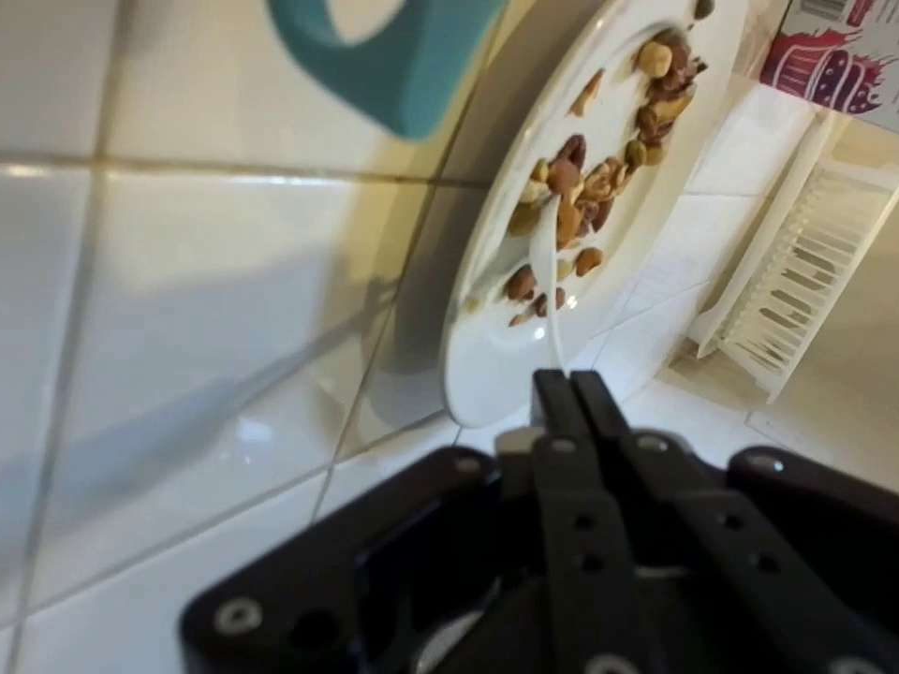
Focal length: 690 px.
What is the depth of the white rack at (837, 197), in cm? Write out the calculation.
Actual size ~ 30.3 cm
Edge pixels: (734, 360), (854, 165)
Apparent size = sqrt((854 - 734)**2 + (360 - 165)**2) = 229 px
Distance from the camera = focal length * actual size / apparent size = 690 * 30.3 / 229 = 91.3 cm
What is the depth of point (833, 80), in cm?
46.3
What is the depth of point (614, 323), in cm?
54.5
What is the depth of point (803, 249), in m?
1.050
